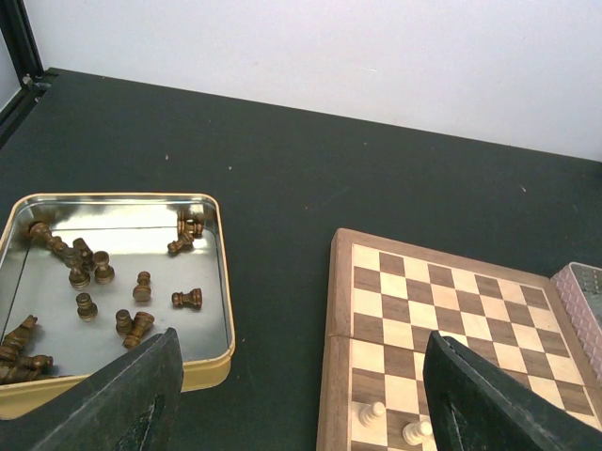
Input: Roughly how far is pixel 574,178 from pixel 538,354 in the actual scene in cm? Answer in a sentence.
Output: My estimate is 50.7 centimeters.
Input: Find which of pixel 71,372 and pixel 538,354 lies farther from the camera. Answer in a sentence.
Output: Pixel 538,354 is further.
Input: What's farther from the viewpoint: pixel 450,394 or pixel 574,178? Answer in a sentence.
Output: Pixel 574,178 is the more distant one.
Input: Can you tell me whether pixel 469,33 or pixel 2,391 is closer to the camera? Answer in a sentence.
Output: Pixel 2,391 is the nearer one.
